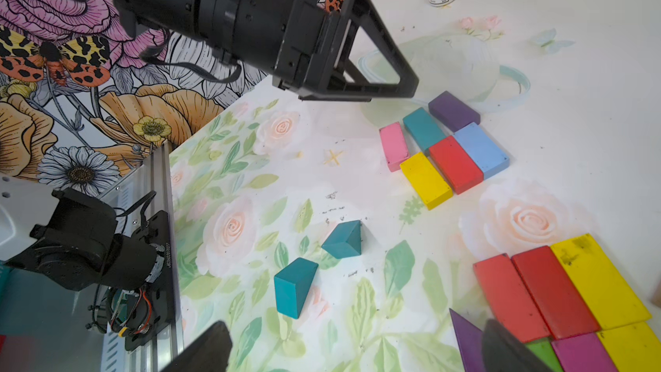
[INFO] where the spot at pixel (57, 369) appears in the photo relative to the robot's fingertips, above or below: below
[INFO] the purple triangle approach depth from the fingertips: 6.7 centimeters
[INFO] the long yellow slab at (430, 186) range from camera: 28.2 centimeters
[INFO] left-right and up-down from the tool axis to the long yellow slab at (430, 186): right by 7.9 centimeters, then down by 4.3 centimeters
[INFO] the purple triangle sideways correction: right by 8.3 centimeters
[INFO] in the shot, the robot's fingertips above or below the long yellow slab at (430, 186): below
